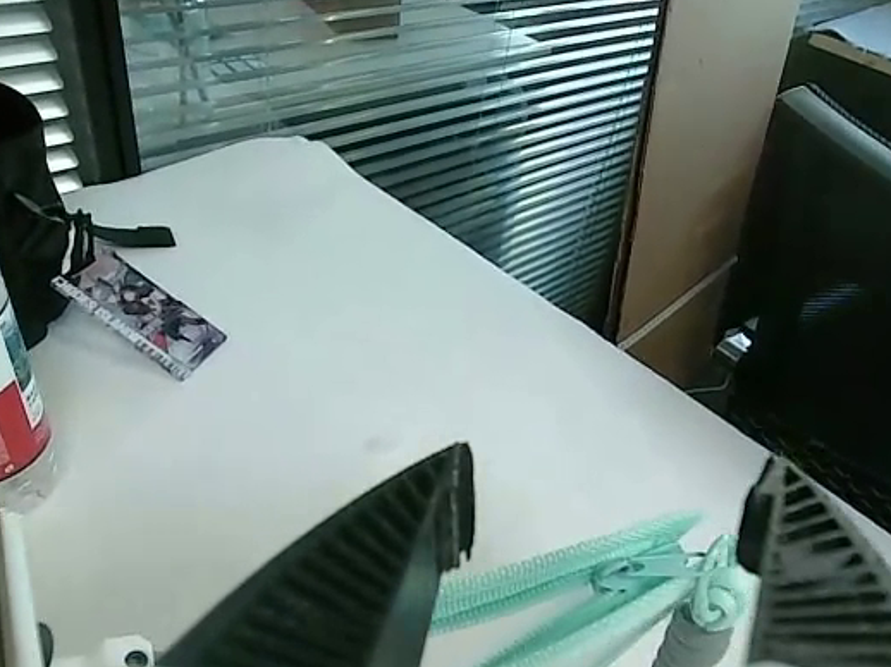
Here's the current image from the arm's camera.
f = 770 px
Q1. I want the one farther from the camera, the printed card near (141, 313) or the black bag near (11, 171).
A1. The printed card

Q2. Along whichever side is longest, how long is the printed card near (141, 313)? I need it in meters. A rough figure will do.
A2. Roughly 0.10 m

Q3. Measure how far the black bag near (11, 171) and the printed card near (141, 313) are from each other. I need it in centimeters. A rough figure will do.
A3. Roughly 11 cm

